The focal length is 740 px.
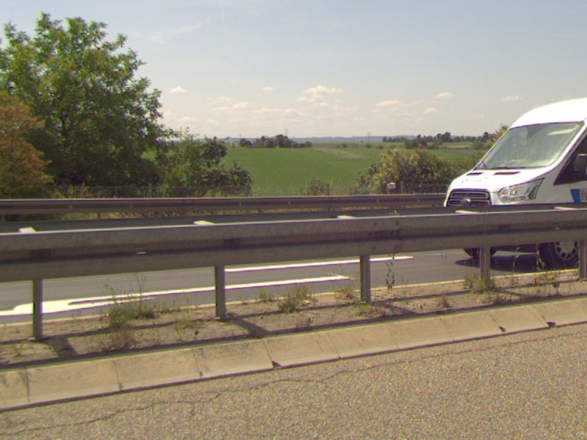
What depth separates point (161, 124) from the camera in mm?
35065

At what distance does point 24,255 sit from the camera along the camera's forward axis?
506 cm

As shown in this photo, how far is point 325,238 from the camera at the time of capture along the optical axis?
234 inches

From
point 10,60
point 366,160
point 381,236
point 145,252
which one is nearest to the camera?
point 145,252

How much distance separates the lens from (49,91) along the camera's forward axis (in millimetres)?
34827

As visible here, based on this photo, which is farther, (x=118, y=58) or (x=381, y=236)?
(x=118, y=58)

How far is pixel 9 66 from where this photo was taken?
104 ft

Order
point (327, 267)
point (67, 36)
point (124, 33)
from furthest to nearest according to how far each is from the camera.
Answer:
1. point (124, 33)
2. point (67, 36)
3. point (327, 267)

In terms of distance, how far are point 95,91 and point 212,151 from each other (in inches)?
679

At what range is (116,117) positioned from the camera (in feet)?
107

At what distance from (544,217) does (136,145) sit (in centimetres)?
3122

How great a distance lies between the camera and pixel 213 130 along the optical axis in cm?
4992

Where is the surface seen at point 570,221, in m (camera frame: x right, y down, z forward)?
(2.74, 0.02, 7.13)

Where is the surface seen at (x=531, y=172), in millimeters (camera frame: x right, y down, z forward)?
(3365, -633, 10124)

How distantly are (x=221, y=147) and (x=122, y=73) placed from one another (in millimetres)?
16475

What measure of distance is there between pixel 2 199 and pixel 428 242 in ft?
41.4

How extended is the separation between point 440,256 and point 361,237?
16.0 ft

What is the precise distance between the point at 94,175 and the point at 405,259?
2706cm

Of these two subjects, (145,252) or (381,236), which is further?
(381,236)

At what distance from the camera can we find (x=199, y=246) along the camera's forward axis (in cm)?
550

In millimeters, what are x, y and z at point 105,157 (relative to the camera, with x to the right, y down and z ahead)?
(-8418, -2790, 34310)

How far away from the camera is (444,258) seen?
10.5 meters

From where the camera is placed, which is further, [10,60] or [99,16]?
[99,16]
